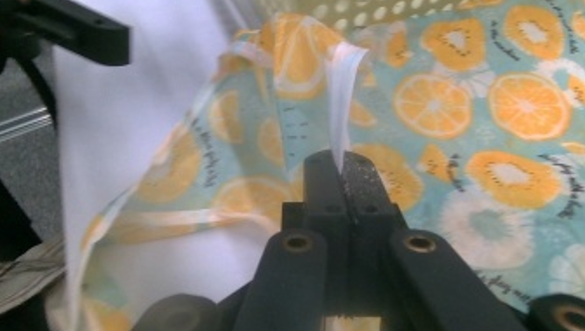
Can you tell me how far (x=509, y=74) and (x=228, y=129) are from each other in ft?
0.638

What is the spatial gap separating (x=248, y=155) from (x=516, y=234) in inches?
5.88

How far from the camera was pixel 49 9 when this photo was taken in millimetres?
154

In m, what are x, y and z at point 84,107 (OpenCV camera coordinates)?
(-0.152, -0.043, 0.278)

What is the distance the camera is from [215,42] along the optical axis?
305mm

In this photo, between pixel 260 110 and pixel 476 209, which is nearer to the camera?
pixel 476 209

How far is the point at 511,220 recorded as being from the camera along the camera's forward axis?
0.627 feet

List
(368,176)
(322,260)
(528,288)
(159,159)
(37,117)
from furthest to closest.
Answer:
(37,117), (159,159), (528,288), (368,176), (322,260)

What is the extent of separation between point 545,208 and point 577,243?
2.1 centimetres

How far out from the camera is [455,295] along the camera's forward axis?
56mm

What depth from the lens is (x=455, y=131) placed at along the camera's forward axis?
233mm

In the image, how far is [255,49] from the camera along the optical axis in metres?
0.234

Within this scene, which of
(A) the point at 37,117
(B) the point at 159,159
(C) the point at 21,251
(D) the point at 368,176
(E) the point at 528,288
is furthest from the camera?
(A) the point at 37,117

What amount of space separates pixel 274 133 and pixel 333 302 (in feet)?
0.511

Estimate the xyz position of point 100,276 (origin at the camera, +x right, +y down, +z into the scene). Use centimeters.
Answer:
(-9.8, 5.6, 19.5)

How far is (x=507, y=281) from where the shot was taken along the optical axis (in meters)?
0.180

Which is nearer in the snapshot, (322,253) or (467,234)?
(322,253)

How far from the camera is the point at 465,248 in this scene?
0.615 ft

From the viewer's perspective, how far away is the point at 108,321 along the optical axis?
0.175m

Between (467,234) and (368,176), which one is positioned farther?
(467,234)

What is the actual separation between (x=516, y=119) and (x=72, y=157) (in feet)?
0.957

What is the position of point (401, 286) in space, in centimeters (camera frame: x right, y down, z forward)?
(1.8, 2.1, 6.4)

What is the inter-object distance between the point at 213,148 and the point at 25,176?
109.9 cm
